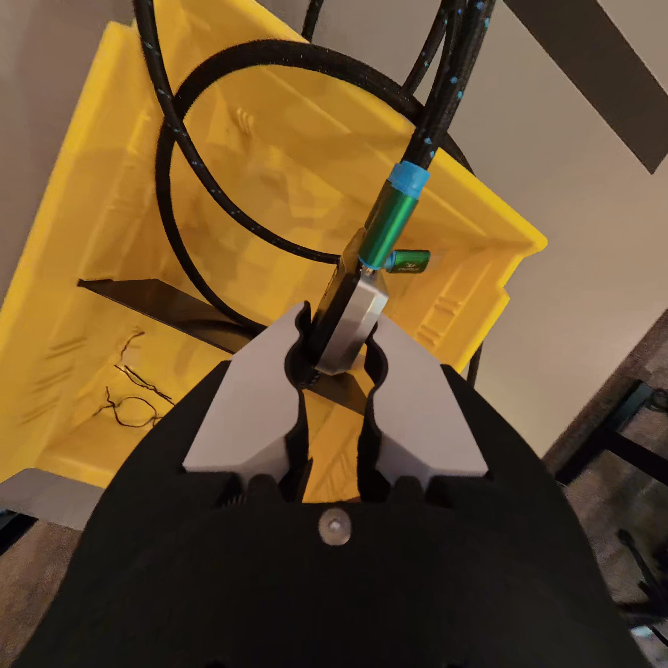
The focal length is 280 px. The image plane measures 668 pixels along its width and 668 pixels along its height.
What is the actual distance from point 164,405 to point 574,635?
0.280 metres

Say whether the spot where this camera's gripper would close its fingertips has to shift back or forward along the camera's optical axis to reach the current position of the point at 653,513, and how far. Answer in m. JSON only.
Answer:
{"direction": "forward", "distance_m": 1.319}

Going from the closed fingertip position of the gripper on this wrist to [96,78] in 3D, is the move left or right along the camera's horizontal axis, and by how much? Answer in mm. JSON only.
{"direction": "left", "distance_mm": 96}

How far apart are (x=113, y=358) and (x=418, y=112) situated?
0.265 metres

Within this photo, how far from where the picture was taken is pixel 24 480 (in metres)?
0.250

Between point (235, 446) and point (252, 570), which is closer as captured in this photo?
point (252, 570)

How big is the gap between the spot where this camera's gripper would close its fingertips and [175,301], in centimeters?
12.1

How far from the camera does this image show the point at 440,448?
67 millimetres

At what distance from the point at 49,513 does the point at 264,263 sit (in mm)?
307

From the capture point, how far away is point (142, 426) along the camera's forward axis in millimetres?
249

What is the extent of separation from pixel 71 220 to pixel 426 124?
15.5cm

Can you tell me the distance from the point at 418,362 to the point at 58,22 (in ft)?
0.989

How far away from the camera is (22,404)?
0.152 meters

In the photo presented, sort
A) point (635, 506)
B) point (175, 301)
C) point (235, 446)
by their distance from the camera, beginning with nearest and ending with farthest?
point (235, 446) → point (175, 301) → point (635, 506)

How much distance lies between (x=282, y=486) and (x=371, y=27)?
0.335 metres

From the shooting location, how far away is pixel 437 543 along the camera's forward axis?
4.8 centimetres

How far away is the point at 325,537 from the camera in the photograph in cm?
4.9

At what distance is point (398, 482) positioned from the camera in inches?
2.35

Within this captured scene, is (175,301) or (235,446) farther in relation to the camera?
(175,301)

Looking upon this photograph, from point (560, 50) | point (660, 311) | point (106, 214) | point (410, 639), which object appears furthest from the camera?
point (660, 311)

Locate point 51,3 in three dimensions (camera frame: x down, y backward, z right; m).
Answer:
(-0.206, -0.175, -0.176)

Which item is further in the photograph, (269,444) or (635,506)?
(635,506)

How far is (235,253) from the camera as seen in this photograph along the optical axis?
225mm

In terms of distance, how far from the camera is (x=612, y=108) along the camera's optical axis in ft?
0.771

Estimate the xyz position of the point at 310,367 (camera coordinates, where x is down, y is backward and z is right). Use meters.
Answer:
(0.014, -0.113, -0.009)

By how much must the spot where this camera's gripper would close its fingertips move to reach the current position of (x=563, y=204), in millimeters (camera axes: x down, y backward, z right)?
(-101, -98, 205)

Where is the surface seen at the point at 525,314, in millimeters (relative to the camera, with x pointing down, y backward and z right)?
(-19, -274, 187)
